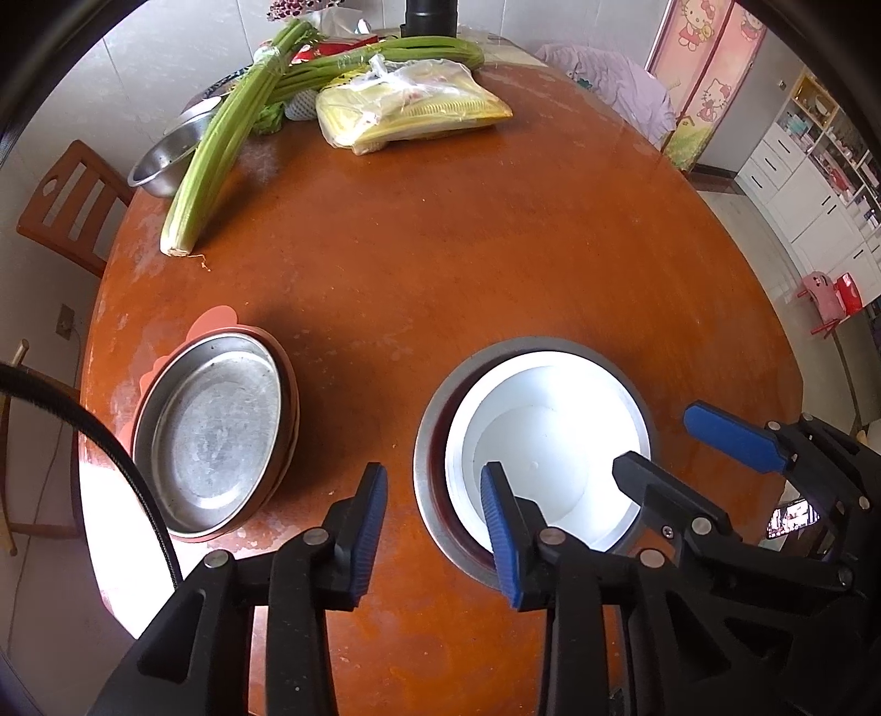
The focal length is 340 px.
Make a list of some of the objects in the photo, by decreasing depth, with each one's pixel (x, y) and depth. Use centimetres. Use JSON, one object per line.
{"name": "white bowl", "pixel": [556, 423], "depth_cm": 20.1}
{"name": "round metal basin", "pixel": [516, 402], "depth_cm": 19.3}
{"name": "shallow metal plate", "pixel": [206, 433], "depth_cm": 18.9}
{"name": "stainless steel bowl", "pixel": [438, 511], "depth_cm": 16.0}

